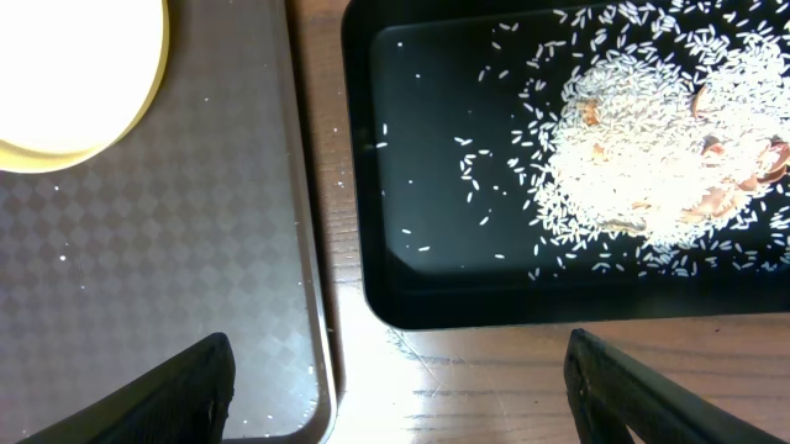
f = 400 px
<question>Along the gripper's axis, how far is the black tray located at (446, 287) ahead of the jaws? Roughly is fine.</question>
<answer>About 15 centimetres.</answer>
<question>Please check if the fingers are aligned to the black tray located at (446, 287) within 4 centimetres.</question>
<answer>no</answer>
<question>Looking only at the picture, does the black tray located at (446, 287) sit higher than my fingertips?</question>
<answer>Yes.</answer>
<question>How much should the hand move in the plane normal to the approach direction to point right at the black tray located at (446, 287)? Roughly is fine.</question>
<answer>It's 3 centimetres right and 8 centimetres down.</answer>
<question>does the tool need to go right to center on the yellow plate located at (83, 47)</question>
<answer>no</answer>
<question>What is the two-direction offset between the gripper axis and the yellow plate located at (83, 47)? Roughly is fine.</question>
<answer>It's 20 centimetres left and 7 centimetres up.</answer>
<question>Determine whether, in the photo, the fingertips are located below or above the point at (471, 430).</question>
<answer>The fingertips appear above the point at (471, 430) in the photo.</answer>
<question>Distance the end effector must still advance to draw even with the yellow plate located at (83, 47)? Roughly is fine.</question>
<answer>The yellow plate located at (83, 47): 21 centimetres.</answer>
